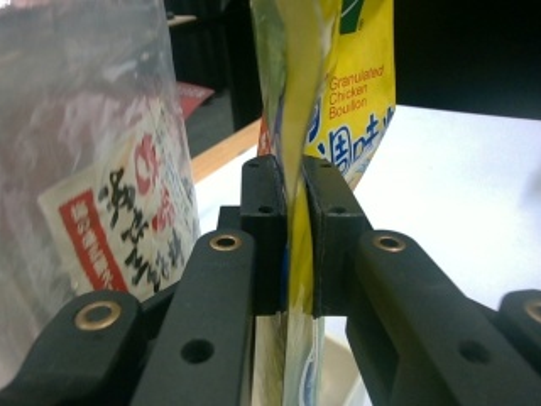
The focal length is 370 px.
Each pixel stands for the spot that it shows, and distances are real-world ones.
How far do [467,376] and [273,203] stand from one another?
0.055m

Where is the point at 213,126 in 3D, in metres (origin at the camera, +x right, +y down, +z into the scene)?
(-0.376, -0.509, 2.426)

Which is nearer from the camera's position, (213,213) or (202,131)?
(213,213)

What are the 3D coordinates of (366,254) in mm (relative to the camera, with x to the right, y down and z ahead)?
(19, 10, 74)

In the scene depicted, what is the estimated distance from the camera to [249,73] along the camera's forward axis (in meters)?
1.573

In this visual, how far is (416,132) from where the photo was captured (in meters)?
0.561

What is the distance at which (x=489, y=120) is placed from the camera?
1.877 ft

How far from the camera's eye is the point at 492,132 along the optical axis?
53.8 cm

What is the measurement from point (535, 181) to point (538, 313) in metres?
0.449

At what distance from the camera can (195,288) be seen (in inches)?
2.52

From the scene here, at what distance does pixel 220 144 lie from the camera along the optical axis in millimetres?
643

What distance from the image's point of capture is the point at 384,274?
68 mm

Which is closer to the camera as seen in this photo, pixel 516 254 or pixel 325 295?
pixel 325 295

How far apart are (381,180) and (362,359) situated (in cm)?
40.4

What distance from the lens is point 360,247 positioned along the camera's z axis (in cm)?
7.6

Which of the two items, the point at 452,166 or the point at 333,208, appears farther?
the point at 452,166

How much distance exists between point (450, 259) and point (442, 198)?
0.099 m
